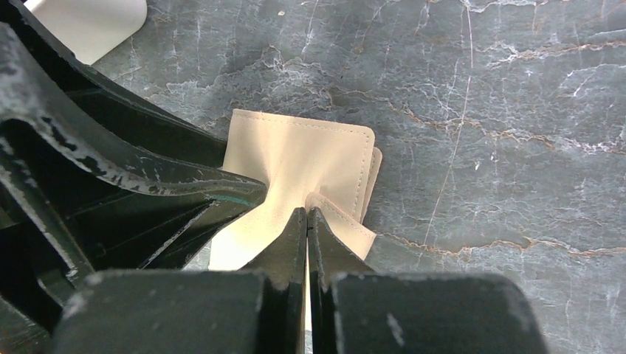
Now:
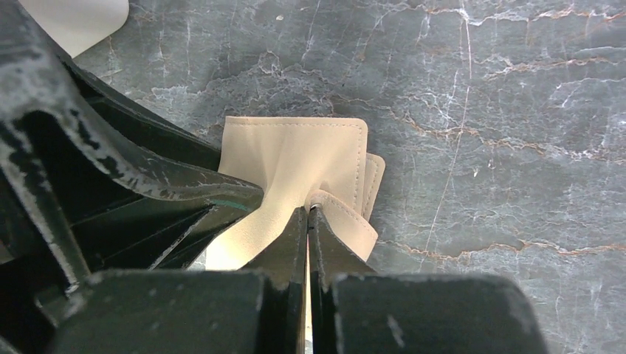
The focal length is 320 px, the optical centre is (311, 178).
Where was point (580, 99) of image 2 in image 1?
[595, 87]
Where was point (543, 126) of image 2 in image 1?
[552, 117]
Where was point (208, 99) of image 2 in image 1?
[216, 93]
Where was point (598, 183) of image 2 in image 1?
[615, 178]
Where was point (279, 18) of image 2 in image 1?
[281, 13]
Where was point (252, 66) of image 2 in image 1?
[255, 61]
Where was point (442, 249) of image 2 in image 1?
[441, 244]
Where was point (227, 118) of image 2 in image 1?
[234, 111]
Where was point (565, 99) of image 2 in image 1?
[577, 88]
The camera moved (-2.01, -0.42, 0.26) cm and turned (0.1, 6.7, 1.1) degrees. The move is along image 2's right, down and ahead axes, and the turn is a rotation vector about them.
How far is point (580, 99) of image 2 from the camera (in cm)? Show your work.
Same point in image 1: (595, 87)
Lens distortion: small
With the camera's turn undone = (595, 87) rotated by (-0.1, -6.7, -1.1) degrees = (532, 91)
Parallax in x = 532 - 580 = -48 px
Pixels from centre = 532 - 311 = 221 px
Depth = (focal length × move right - pixels from centre × move ahead) / parallax = (320 × (-2.01) - 221 × 0.26) / (-48) = (-643.2 - 57.46) / (-48) = -700.66 / (-48) = 14.6 cm
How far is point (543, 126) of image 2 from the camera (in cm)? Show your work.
Same point in image 1: (552, 117)
Lens distortion: small
With the camera's turn undone = (552, 117) rotated by (-0.1, -6.7, -1.1) degrees = (497, 118)
Parallax in x = 497 - 543 = -46 px
Pixels from centre = 497 - 311 = 186 px
Depth = (focal length × move right - pixels from centre × move ahead) / parallax = (320 × (-2.01) - 186 × 0.26) / (-46) = (-643.2 - 48.36) / (-46) = -691.56 / (-46) = 15.0 cm
